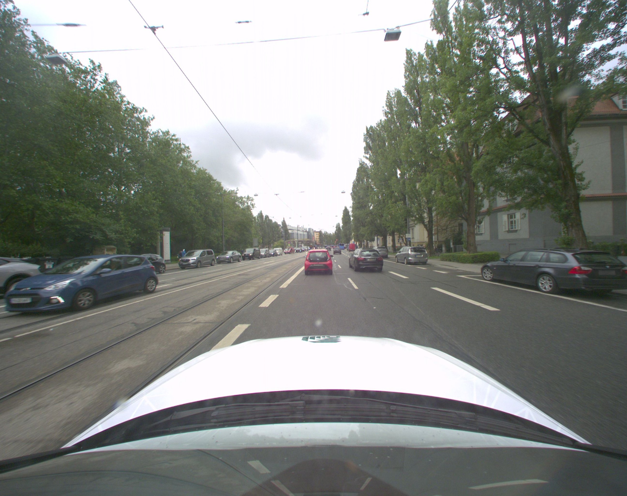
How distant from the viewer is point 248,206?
7327cm

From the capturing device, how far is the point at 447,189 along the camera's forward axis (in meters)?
19.2

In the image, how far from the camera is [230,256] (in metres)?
29.6

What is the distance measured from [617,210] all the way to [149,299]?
34.3m

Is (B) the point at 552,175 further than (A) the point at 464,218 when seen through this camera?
No

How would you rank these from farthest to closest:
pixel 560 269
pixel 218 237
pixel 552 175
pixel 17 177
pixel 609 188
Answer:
pixel 218 237 > pixel 609 188 > pixel 17 177 > pixel 552 175 > pixel 560 269

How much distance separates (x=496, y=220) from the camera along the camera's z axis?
27045 millimetres

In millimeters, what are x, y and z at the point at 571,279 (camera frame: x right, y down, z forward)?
(7425, 941, 6869)

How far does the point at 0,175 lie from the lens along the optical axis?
52.9 feet

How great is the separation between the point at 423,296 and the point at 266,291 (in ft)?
17.1

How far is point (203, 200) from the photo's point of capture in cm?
3985

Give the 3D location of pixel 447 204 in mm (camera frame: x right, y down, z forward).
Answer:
(10561, -3421, 19102)

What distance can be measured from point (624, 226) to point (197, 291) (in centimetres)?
3339

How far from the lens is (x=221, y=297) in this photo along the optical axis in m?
7.59

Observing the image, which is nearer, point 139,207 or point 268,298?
point 268,298

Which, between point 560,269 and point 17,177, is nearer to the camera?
point 560,269

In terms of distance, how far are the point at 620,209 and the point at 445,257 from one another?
15.1 m

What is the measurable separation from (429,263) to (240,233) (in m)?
54.8

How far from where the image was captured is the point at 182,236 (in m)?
49.3

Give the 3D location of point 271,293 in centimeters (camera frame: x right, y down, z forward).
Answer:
(-155, 156, 790)

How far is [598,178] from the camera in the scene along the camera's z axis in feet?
67.3

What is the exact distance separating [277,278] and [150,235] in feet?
70.9

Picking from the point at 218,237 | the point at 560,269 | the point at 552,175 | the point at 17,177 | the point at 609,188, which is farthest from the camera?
the point at 218,237
